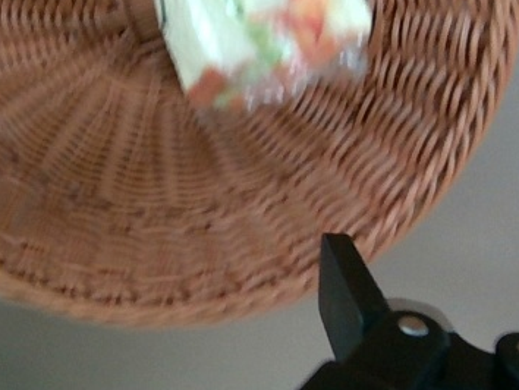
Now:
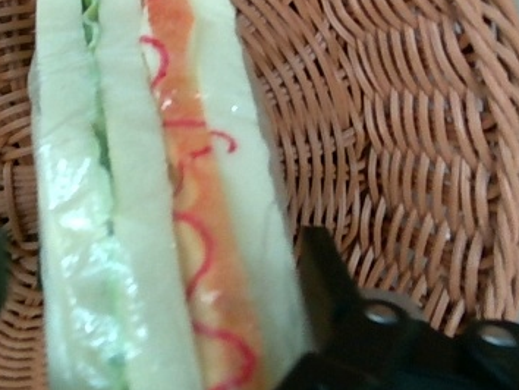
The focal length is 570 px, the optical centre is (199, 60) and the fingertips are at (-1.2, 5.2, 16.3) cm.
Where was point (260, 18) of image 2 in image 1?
out of view
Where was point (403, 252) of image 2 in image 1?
out of view
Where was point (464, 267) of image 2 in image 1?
out of view
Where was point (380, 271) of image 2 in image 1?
[417, 24]
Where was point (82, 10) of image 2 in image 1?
out of view
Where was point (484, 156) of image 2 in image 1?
out of view
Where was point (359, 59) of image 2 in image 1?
out of view
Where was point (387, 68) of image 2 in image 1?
out of view
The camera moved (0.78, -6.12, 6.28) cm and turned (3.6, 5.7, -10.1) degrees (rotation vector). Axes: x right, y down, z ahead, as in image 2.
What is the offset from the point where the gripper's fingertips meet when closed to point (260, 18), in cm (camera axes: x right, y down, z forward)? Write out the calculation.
In image 1: out of view, so can't triangulate
Estimated depth ≈ 19.3 cm
Right of the camera = (x − centre x) × depth / focal length = (260 − 199) × 19.3 / 570 = 2.1 cm
Down from the camera = (y − centre y) × depth / focal length = (18 − 60) × 19.3 / 570 = -1.4 cm
Offset = (right, down, depth) − fingertips = (2.1, -1.4, 19.3) − (-1.2, 5.2, 16.3) = (3.3, -6.6, 3.0) cm
Is that point where the fingertips would close? no
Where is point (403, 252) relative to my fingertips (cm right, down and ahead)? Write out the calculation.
In image 1: out of view, so can't triangulate
Estimated depth ≈ 19.6 cm
Right of the camera = (x − centre x) × depth / focal length = (403 − 199) × 19.6 / 570 = 7.0 cm
Down from the camera = (y − centre y) × depth / focal length = (252 − 60) × 19.6 / 570 = 6.6 cm
Offset = (right, down, depth) − fingertips = (7.0, 6.6, 19.6) − (-1.2, 5.2, 16.3) = (8.2, 1.4, 3.3) cm
Is that point where the fingertips would close? no
